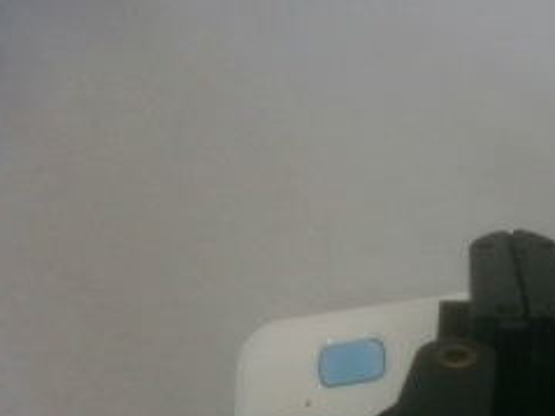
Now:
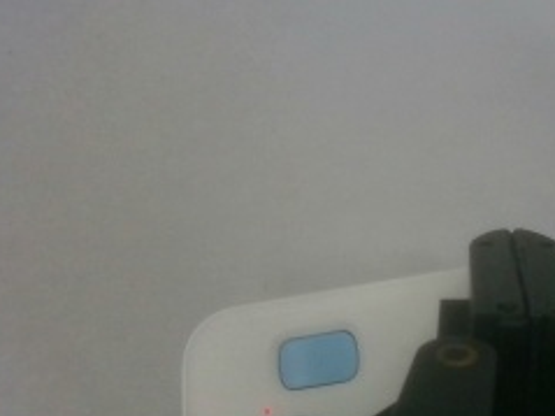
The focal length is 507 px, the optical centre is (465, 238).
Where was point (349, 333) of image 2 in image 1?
[378, 341]
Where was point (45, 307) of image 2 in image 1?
[104, 331]
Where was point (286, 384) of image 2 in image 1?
[325, 382]
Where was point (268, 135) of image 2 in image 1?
[307, 195]
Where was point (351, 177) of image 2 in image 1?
[375, 229]
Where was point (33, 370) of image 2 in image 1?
[89, 385]
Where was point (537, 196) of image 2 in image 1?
hidden
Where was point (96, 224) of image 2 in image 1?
[155, 262]
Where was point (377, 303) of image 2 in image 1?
[401, 318]
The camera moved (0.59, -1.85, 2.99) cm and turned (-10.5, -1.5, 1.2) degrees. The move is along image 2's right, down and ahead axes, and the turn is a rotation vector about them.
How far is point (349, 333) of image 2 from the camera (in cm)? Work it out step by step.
Same point in image 1: (378, 341)
Lens distortion: small
Without the rotation = (378, 341) rotated by (10.5, 1.5, -1.2) degrees = (394, 248)
Disparity in y = 248 - 333 = -85 px
Pixels from centre = 248 - 238 = 10 px
Depth = (focal length * move down - pixels from centre * move ahead) / disparity = (507 * (-1.85) - 10 * 2.99) / (-85) = (-937.95 - 29.9) / (-85) = -967.85 / (-85) = 11.4 cm
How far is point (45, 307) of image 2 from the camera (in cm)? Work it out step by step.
Same point in image 1: (104, 331)
Lens distortion: too large to triangulate
Depth ~ 15.1 cm
